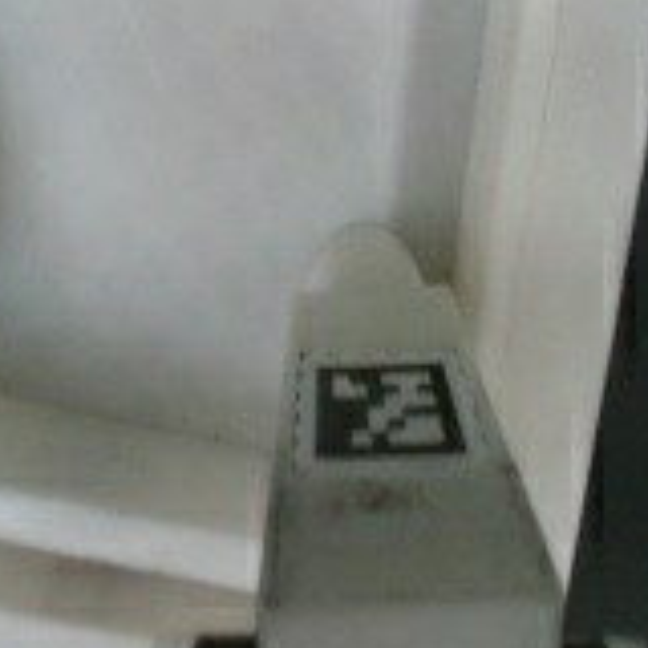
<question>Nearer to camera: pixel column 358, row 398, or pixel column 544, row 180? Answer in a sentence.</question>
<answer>Of pixel column 358, row 398 and pixel column 544, row 180, the one in front from the camera's view is pixel column 358, row 398.</answer>
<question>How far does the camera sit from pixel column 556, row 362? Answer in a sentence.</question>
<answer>Looking through the camera, pixel column 556, row 362 is about 12.6 centimetres away.</answer>
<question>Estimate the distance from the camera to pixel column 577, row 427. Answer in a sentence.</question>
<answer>Along the camera's viewing axis, pixel column 577, row 427 is 12.8 centimetres out.</answer>
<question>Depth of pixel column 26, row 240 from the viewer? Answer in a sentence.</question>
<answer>By my estimate, pixel column 26, row 240 is 14.7 centimetres from the camera.</answer>
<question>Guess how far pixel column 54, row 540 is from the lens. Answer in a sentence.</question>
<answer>The estimated depth of pixel column 54, row 540 from the camera is 13.6 centimetres.</answer>
